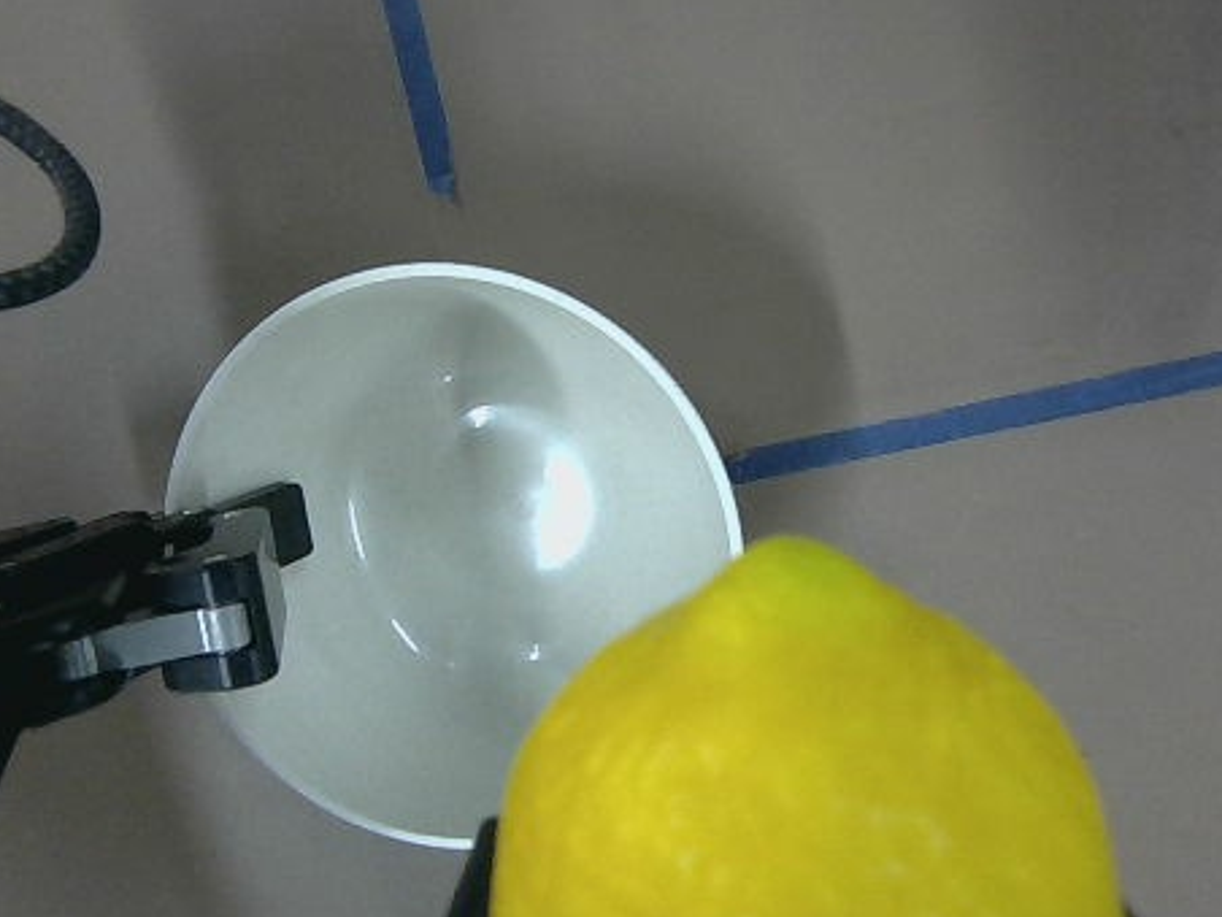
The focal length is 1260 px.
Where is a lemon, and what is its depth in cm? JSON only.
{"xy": [807, 842], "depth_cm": 9.9}
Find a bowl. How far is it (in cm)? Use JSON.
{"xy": [517, 490], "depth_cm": 38.4}
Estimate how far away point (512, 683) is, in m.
0.39
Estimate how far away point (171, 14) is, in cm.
36.7
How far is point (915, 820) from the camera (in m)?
0.10
